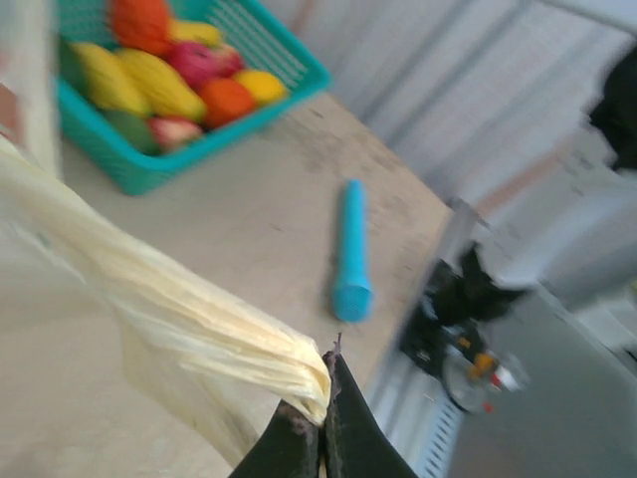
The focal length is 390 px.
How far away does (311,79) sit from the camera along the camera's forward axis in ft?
1.85

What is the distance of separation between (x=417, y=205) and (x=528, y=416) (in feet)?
1.22

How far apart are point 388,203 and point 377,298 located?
19.1 cm

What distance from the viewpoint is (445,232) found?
2.301 feet

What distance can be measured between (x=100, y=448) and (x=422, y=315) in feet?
1.34

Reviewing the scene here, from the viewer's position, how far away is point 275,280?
461 mm

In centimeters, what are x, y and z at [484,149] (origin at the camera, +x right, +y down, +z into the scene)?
(31.9, -16.3, 72.7)

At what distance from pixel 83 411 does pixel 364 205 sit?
0.45m

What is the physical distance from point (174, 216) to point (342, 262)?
21.1 cm

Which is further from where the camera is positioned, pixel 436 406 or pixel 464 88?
pixel 464 88

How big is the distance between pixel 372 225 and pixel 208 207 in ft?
0.85

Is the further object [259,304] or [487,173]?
[487,173]

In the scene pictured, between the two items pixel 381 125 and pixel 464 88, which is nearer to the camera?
pixel 464 88

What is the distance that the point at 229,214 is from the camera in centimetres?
47.5

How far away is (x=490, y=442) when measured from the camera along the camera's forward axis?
1.651ft

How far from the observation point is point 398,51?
706 millimetres

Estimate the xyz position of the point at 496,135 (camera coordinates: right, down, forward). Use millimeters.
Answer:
(332, -183, 704)

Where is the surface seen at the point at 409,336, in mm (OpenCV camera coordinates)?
(127, 133, 519)

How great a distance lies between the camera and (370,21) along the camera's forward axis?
0.70 meters

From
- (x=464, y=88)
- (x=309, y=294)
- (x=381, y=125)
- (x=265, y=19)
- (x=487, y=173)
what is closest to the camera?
(x=309, y=294)

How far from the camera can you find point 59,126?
1.335ft

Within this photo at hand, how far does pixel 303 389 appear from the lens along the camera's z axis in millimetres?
77

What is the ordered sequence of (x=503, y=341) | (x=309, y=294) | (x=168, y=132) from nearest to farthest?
1. (x=168, y=132)
2. (x=309, y=294)
3. (x=503, y=341)
